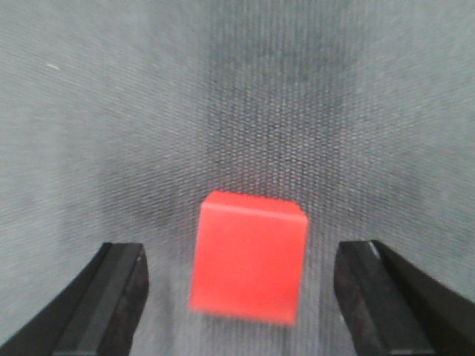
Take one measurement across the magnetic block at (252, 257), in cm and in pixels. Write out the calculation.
Actual size ≈ 3.5 cm
Endpoints: (196, 251), (302, 264)
Size in the image = √((302 − 196)² + (264 − 251)²) = 107 px
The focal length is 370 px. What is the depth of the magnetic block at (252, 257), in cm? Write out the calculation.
Depth = focal length × actual size / size in the image = 370 × 3.5 / 107 = 12.1 cm
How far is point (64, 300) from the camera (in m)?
0.081
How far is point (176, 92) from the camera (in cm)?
15.7
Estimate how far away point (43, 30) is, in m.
0.157
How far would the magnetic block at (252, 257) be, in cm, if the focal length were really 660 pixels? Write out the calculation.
Depth = focal length × actual size / size in the image = 660 × 3.5 / 107 = 21.6 cm
